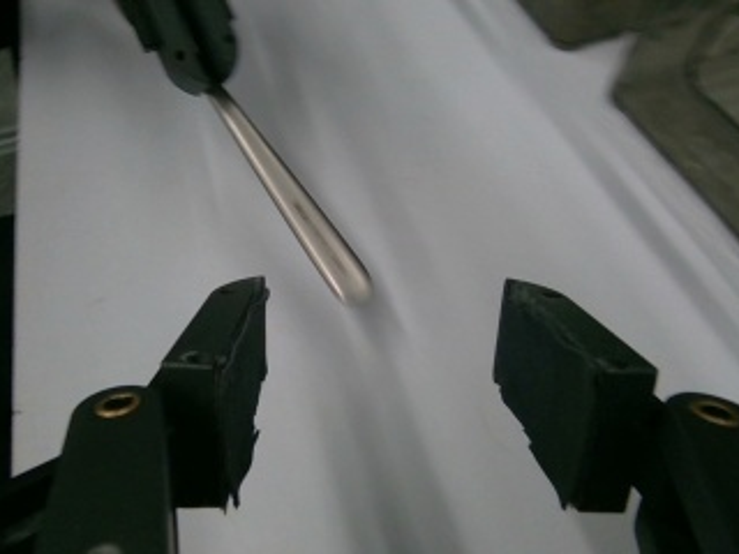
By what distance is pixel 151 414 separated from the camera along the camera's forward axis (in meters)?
0.06

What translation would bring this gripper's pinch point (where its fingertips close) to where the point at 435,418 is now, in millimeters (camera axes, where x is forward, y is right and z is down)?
(51, 21, 39)

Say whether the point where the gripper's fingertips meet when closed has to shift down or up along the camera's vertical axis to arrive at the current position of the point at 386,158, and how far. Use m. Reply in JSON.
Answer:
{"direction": "up", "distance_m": 0.058}

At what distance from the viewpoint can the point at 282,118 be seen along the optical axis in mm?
232

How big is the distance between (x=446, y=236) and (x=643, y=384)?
5.18 inches

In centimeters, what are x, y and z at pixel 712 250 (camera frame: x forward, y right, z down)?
(19.4, 12.6, -1.0)

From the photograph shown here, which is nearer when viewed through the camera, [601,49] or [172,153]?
[172,153]

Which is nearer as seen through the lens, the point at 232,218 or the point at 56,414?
the point at 56,414

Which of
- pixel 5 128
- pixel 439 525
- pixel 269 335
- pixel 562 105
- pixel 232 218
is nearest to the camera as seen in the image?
pixel 439 525

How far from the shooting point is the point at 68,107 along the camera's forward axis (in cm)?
24.0

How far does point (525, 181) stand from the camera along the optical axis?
0.21 meters

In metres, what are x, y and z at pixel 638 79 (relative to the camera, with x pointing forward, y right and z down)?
(0.216, 0.111, -0.082)

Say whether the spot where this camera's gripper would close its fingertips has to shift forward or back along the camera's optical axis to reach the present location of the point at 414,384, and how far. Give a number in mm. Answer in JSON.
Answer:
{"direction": "forward", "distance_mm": 57}

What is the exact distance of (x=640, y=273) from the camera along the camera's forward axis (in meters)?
0.19

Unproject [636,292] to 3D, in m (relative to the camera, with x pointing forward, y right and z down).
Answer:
(0.186, 0.095, 0.005)

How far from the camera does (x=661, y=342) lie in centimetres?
17.6

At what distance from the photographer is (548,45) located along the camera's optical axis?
0.833 ft

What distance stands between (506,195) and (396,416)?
4.00 inches

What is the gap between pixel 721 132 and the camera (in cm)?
18.9

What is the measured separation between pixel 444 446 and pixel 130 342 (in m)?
0.12

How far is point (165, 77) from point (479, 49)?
6.27 inches

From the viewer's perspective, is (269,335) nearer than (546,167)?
Yes

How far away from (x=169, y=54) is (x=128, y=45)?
12.8cm

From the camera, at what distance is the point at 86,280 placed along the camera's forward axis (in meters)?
0.19

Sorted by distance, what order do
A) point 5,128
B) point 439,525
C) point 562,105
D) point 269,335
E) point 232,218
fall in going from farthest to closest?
point 5,128, point 562,105, point 232,218, point 269,335, point 439,525

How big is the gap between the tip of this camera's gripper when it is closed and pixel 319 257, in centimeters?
6.4

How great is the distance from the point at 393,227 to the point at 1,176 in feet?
3.59
